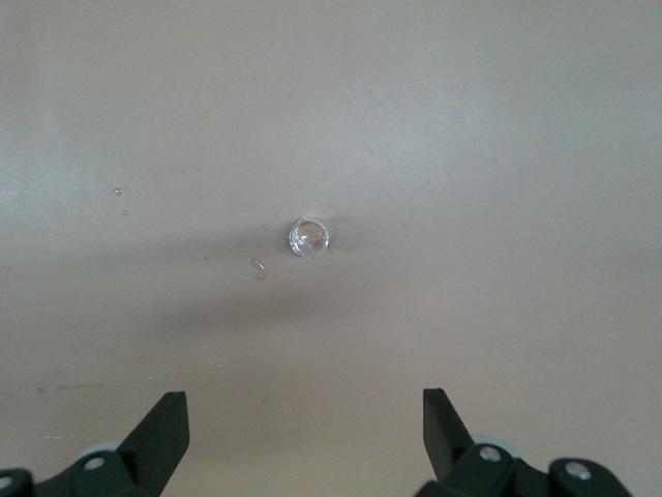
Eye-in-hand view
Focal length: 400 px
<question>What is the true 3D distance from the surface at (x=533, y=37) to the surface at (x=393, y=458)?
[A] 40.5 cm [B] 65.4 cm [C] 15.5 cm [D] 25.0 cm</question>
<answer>B</answer>
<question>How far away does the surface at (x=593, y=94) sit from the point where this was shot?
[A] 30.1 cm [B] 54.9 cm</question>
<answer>B</answer>
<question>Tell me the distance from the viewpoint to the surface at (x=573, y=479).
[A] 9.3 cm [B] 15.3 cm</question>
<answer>A</answer>
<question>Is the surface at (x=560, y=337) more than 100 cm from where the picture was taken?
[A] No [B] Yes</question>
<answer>A</answer>
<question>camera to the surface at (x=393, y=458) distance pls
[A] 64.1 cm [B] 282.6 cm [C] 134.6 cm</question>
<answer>A</answer>
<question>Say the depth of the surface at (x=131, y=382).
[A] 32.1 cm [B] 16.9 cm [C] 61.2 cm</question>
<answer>C</answer>
